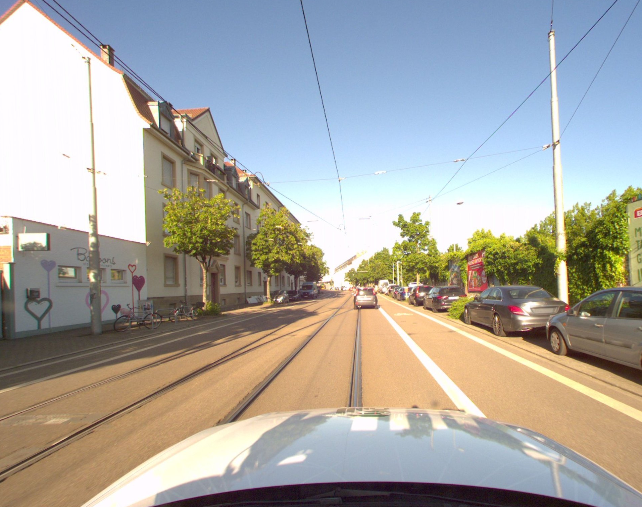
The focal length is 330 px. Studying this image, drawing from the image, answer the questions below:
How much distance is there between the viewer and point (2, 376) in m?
7.46

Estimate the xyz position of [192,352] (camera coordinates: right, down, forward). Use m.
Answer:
(-3.25, 2.54, 8.60)

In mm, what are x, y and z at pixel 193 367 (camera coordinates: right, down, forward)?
(-2549, 2293, 6759)

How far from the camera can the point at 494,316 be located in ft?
29.8

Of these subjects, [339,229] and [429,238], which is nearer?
[339,229]

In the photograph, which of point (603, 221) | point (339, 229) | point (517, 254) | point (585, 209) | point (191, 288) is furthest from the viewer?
point (585, 209)

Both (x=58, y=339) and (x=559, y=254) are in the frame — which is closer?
(x=559, y=254)

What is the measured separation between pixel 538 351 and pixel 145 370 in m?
8.23

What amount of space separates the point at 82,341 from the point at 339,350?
9591 mm

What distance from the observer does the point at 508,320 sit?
8.01m

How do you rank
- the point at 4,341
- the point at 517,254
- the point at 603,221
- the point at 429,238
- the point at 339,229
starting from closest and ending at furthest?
1. the point at 603,221
2. the point at 4,341
3. the point at 517,254
4. the point at 339,229
5. the point at 429,238

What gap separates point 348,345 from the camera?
8.32 metres

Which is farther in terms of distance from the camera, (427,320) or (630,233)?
(427,320)

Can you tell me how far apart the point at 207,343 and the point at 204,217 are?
34.6 ft

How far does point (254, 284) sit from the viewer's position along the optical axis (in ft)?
125

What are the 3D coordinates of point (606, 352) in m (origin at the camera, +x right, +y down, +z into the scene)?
(4.81, 1.64, 4.83)

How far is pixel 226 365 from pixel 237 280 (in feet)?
91.1

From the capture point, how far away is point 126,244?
18.4 metres

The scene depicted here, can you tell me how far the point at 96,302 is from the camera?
1610 centimetres

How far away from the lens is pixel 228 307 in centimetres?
2830

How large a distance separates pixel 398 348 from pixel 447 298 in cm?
976

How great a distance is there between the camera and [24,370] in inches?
314

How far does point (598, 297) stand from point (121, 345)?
12.8 metres
